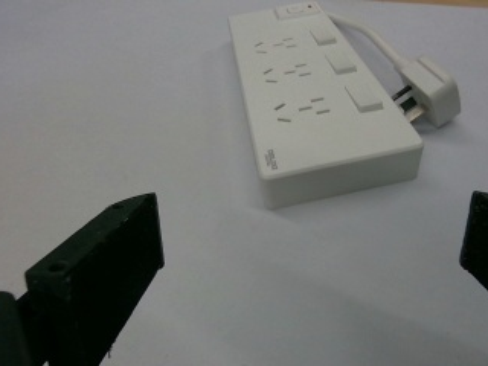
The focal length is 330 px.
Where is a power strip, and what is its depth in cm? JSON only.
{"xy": [339, 145], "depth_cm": 17.3}
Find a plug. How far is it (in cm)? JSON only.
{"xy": [429, 80], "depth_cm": 18.9}
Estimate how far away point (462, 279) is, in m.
0.143
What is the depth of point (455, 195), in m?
0.174
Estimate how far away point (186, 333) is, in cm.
14.0
